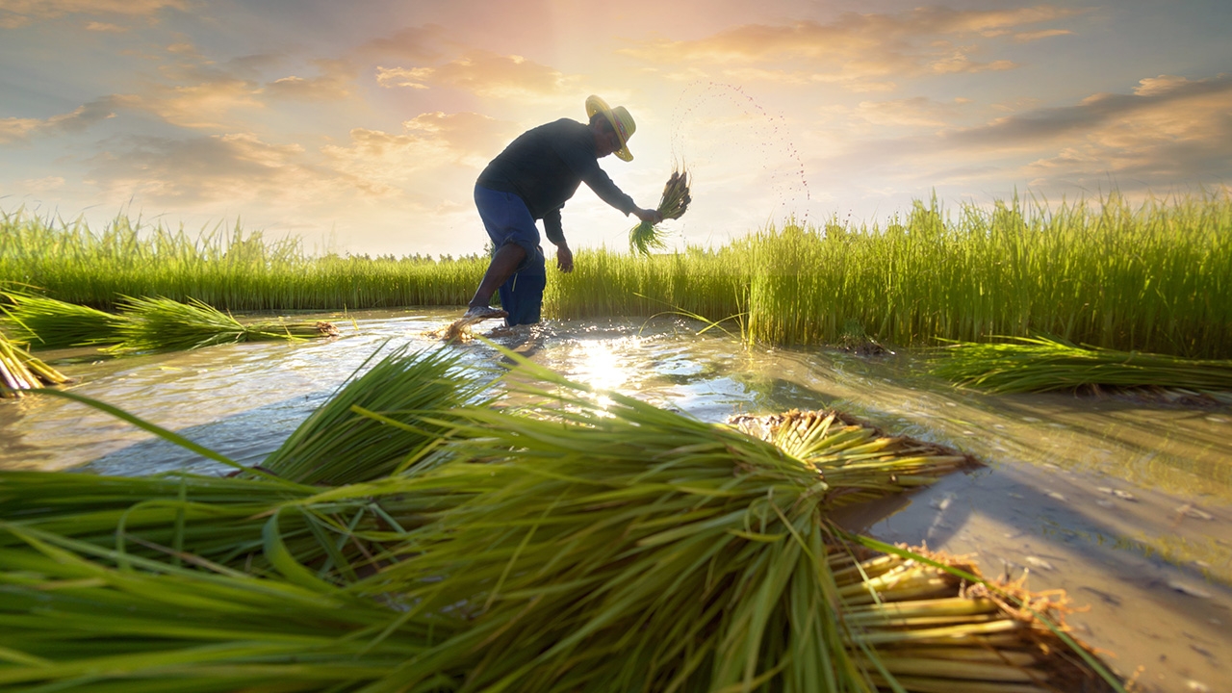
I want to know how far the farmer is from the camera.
12.3 ft
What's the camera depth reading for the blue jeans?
11.7 ft
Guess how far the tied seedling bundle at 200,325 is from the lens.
10.2 ft
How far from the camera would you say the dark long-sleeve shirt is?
12.1 ft
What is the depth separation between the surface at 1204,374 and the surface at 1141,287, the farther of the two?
1.1 ft
